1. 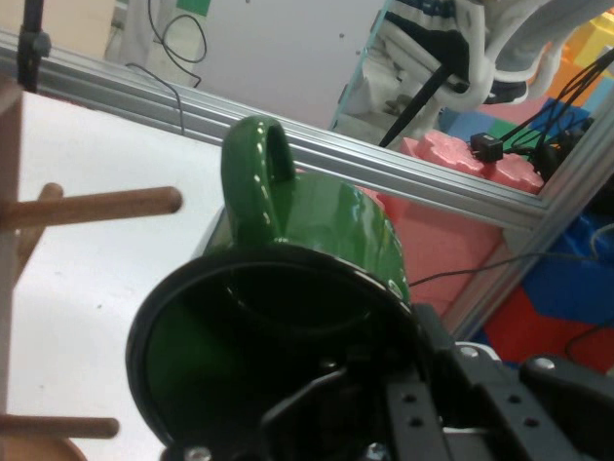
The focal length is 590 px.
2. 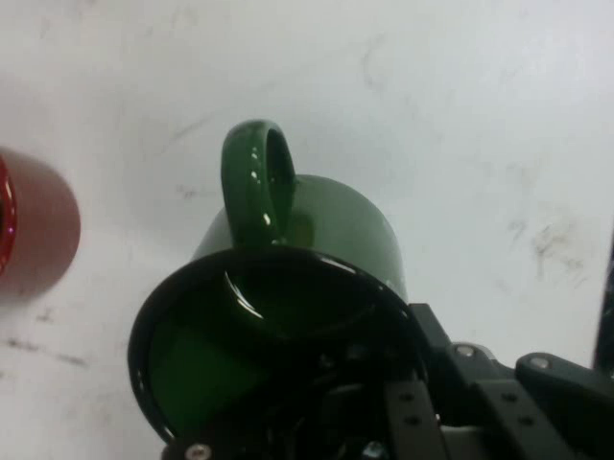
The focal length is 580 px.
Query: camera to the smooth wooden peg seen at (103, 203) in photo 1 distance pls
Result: 19 cm
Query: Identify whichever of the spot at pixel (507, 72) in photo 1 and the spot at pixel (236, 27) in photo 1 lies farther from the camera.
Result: The spot at pixel (507, 72) in photo 1
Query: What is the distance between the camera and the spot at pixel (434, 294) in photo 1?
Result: 146 cm
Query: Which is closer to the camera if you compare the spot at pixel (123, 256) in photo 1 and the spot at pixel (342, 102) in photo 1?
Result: The spot at pixel (123, 256) in photo 1
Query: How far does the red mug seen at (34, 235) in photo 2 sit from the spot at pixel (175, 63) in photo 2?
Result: 13 cm
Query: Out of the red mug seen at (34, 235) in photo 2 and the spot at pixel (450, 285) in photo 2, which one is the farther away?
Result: The spot at pixel (450, 285) in photo 2
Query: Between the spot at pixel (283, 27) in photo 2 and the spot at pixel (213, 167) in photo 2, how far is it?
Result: 9 cm
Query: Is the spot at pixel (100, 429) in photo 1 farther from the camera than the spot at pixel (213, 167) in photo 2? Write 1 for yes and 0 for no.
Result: 0
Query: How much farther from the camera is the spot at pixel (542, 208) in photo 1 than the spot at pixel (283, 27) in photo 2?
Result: 93 cm
